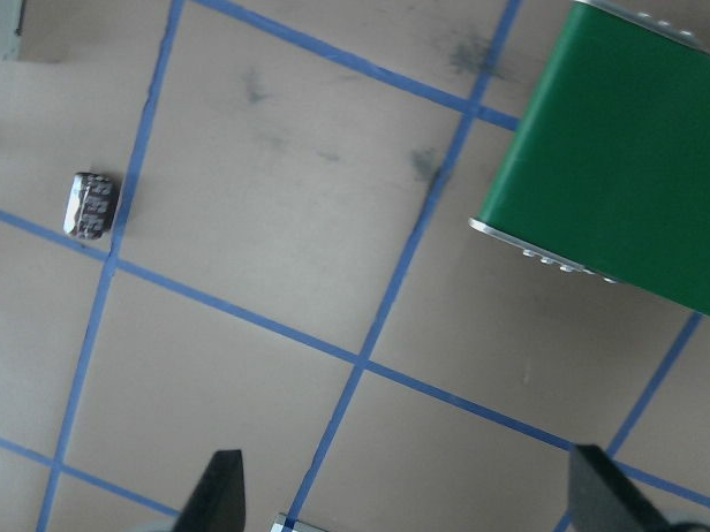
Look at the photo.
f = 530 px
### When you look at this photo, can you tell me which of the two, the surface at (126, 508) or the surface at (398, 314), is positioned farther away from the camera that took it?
That would be the surface at (126, 508).

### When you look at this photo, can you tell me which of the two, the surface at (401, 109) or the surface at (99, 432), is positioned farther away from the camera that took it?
That would be the surface at (99, 432).

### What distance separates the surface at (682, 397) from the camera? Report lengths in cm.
It's about 46.2 cm away.

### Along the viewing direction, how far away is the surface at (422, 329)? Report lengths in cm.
The depth is 47.1 cm.

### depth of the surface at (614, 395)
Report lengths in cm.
The camera is 46.8 cm from the surface at (614, 395).

